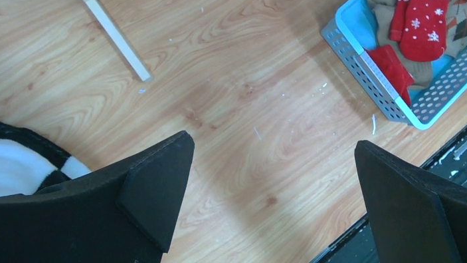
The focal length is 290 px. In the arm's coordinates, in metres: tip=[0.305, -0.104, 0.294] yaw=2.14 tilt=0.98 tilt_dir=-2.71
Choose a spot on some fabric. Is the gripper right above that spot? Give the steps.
Fabric: pixel (424, 38)
Where the gripper would land: (236, 134)
Offset right in the picture ≈ 0.287 m
Offset up in the picture ≈ 0.157 m
Picture right, in the arm's axes = (cos(yaw), sin(yaw)) = (cos(2.14), sin(2.14)) = (-0.539, 0.842)
Picture up, in the arm's axes = (-sin(yaw), cos(yaw)) = (-0.842, -0.539)
Move = offset right × picture right + offset up × picture up = 0.287 × (-0.539, 0.842) + 0.157 × (-0.842, -0.539) = (-0.287, 0.157) m
New position = tip + move = (0.305, -0.104) + (-0.287, 0.157) = (0.018, 0.053) m
Distance to move = √((-0.287)² + 0.157²) = 0.327 m
Lined up (within 0.02 m)? 0.327 ≥ 0.02, so no
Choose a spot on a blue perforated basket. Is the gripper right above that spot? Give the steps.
Blue perforated basket: pixel (349, 32)
Where the gripper would land: (236, 134)
Offset right in the picture ≈ 0.140 m
Offset up in the picture ≈ 0.139 m
Picture right, in the arm's axes = (cos(yaw), sin(yaw)) = (cos(2.14), sin(2.14)) = (-0.539, 0.842)
Picture up, in the arm's axes = (-sin(yaw), cos(yaw)) = (-0.842, -0.539)
Move = offset right × picture right + offset up × picture up = 0.140 × (-0.539, 0.842) + 0.139 × (-0.842, -0.539) = (-0.192, 0.043) m
New position = tip + move = (0.305, -0.104) + (-0.192, 0.043) = (0.113, -0.061) m
Distance to move = √((-0.192)² + 0.043²) = 0.197 m
Lined up (within 0.02 m)? 0.197 ≥ 0.02, so no
